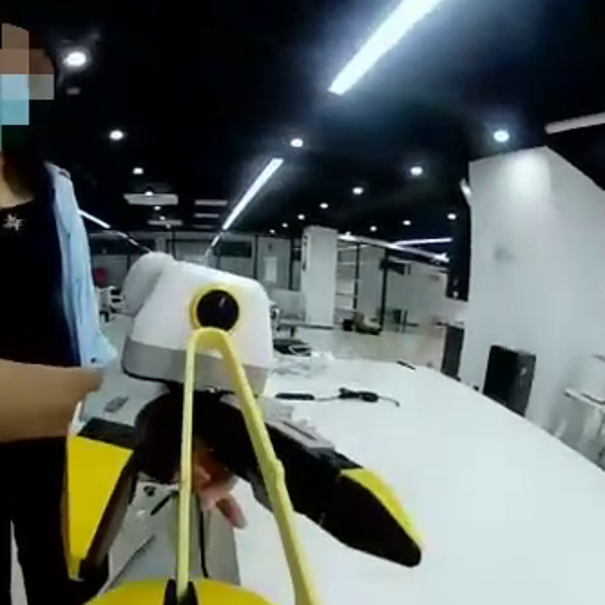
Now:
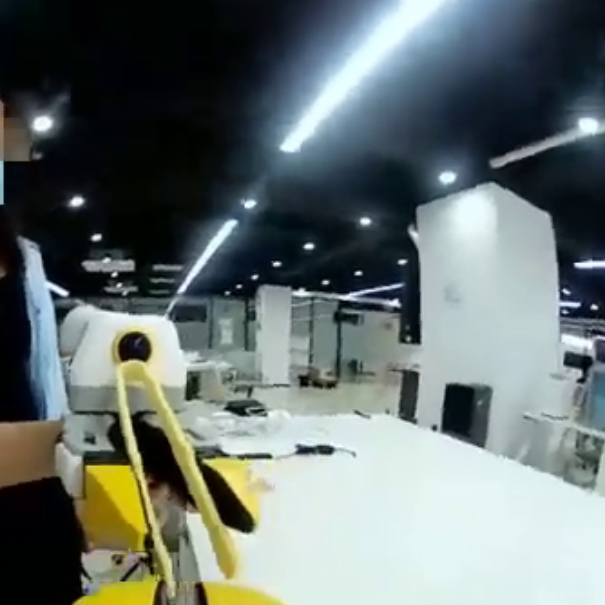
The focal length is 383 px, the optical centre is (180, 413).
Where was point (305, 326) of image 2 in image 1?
[350, 271]
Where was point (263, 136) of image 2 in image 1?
[309, 77]
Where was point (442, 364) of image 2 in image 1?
[488, 329]
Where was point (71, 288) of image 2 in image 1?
[114, 221]
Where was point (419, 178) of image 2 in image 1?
[472, 133]
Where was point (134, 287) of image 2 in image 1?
[178, 220]
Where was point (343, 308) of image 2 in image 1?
[390, 256]
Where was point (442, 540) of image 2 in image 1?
[481, 511]
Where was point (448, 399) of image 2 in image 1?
[492, 361]
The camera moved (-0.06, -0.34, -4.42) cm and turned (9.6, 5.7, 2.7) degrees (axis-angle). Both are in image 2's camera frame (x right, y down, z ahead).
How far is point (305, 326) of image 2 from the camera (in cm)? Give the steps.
Match in image 1: (350, 271)
Lens distortion: too large to triangulate
Depth by eye ≈ 536.2 cm
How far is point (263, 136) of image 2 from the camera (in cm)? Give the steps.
Match in image 1: (309, 77)
Lens distortion: too large to triangulate
Depth by eye ≈ 235.8 cm
